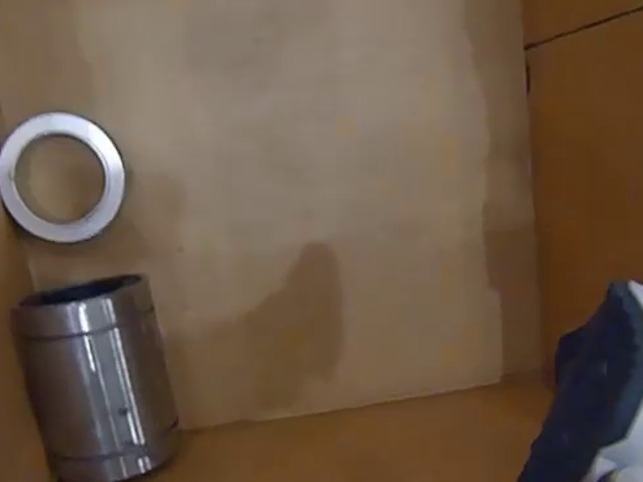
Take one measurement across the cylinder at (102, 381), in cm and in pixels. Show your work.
Actual span ≈ 4.9 cm
Edges: (30, 397), (165, 368)
Span in the image = sqrt((165 - 30)^2 + (397 - 368)^2) = 138 px
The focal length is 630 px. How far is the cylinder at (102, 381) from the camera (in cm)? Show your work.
Depth = focal length * actual span / span in the image = 630 * 4.9 / 138 = 22.4 cm
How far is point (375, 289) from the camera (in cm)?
27.2
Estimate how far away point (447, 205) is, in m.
0.266
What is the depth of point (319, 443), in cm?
25.7
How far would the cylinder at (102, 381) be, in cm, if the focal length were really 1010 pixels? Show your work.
Depth = focal length * actual span / span in the image = 1010 * 4.9 / 138 = 35.9 cm
